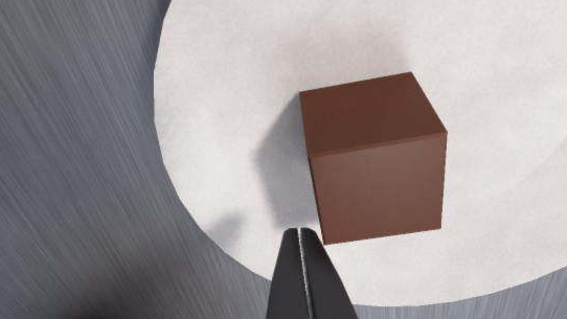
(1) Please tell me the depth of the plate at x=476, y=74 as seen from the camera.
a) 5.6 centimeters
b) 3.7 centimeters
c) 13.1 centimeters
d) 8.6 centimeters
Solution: c
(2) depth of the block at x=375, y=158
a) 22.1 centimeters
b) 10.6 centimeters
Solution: b
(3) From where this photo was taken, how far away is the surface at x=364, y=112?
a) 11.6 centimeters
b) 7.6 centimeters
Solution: a
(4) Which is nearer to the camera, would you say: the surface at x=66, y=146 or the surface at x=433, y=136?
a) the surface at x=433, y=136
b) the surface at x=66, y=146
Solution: a
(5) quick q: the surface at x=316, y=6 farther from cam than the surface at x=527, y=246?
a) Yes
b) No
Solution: b
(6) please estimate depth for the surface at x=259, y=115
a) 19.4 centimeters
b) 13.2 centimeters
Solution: b
